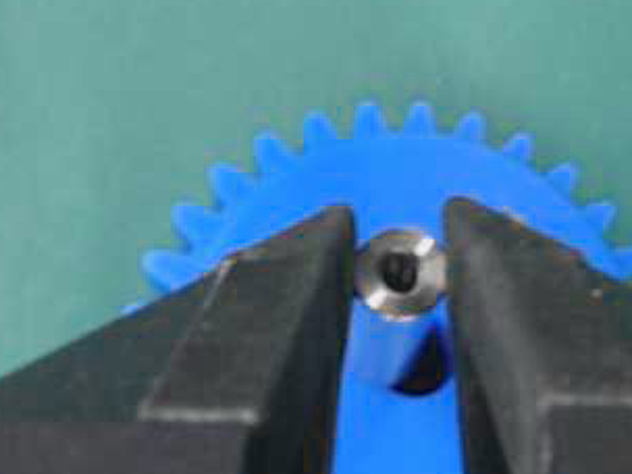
**Which one is more in the foreground, the spot at (179, 125) or the gear near (393, 472)?**
The gear near (393, 472).

**What depth would a depth sensor at the camera report for the spot at (219, 221), in meters? A rough figure will do.**
0.23 m.

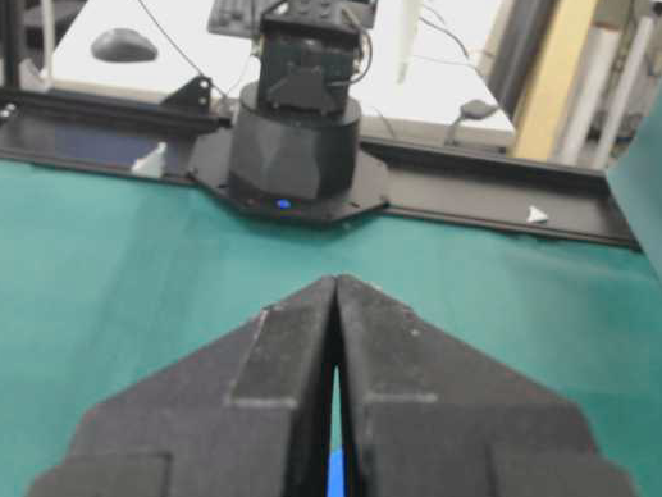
**Which one is more in the foreground, the spot at (416, 195) or the spot at (307, 171)?**
The spot at (307, 171).

**What depth would a depth sensor at the camera report for the spot at (177, 334), in meters? A rough figure will do.**
0.61 m.

